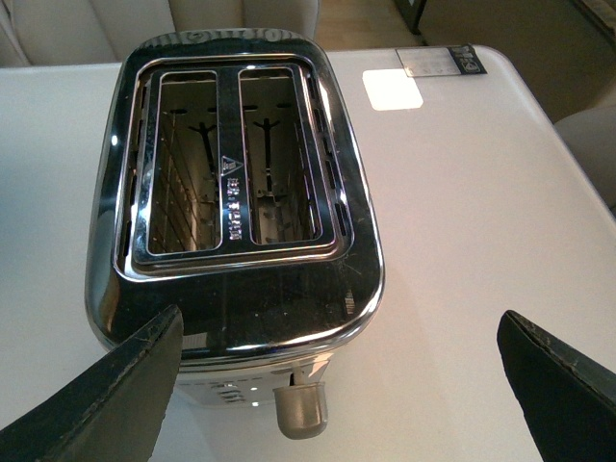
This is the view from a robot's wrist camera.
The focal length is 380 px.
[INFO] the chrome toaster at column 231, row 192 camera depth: 21cm
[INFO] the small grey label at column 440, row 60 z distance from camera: 62cm
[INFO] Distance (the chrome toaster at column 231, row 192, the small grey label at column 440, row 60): 55cm
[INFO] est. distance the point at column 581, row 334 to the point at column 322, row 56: 38cm
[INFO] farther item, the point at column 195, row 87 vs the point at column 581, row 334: the point at column 581, row 334
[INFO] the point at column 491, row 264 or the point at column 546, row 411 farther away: the point at column 491, row 264
